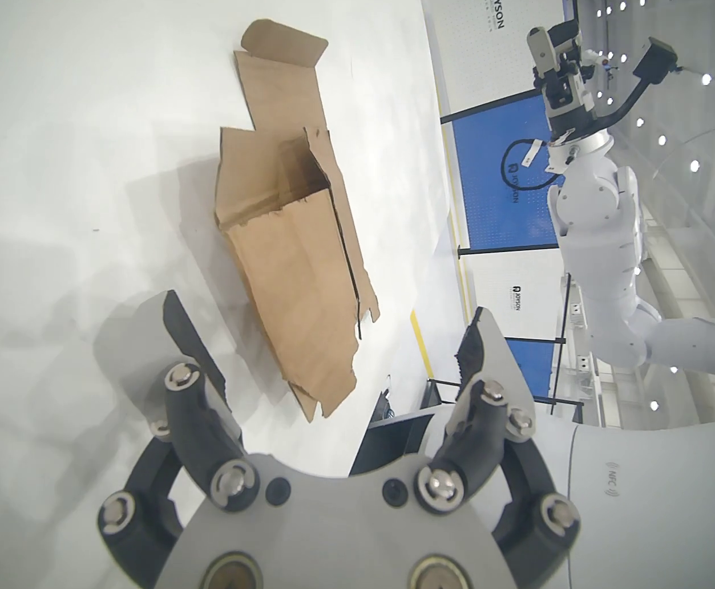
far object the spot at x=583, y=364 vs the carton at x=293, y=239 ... spot at x=583, y=364
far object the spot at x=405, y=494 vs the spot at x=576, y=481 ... spot at x=576, y=481
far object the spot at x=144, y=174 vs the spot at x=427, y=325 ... spot at x=427, y=325
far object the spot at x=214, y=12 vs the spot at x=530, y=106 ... spot at x=530, y=106
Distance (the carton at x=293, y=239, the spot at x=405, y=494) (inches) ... 4.5
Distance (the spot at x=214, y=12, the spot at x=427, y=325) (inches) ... 95.3
